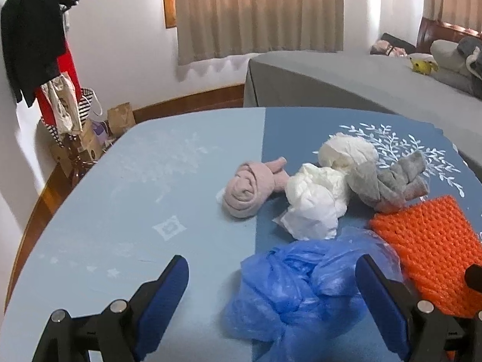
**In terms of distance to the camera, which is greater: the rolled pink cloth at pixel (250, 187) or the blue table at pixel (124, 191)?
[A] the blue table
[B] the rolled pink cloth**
A

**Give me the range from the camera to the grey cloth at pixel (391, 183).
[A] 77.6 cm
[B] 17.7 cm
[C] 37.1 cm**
B

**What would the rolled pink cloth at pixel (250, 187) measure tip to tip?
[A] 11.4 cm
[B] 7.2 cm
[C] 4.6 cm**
B

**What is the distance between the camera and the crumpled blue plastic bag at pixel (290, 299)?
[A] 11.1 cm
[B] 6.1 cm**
A

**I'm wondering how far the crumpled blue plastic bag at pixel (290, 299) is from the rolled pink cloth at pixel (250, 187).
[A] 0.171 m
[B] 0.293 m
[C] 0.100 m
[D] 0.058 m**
C

